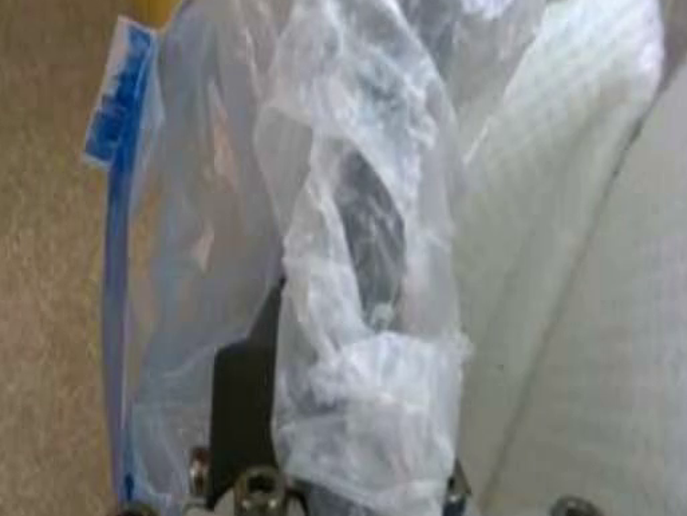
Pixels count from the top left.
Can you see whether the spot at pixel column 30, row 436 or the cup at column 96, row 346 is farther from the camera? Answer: not visible
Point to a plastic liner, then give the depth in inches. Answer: column 368, row 292, 4.1 inches
